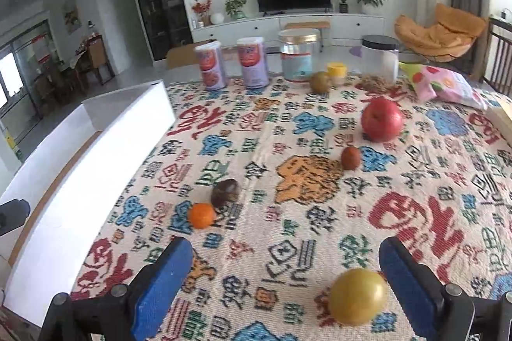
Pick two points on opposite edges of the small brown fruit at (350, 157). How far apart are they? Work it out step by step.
True size ≈ 3.3 cm
Endpoints: (350, 145), (350, 170)
Size in pixels = 170 − 145 = 25 px
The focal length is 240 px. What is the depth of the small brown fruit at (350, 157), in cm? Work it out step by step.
Depth = focal length × true size ÷ size in pixels = 240 × 3.3 ÷ 25 = 31.7 cm
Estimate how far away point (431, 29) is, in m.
1.676
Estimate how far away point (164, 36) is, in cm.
272.7
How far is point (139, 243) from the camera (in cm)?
26.5
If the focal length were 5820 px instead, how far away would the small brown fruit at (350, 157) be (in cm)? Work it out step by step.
Depth = focal length × true size ÷ size in pixels = 5820 × 3.3 ÷ 25 = 768.2 cm
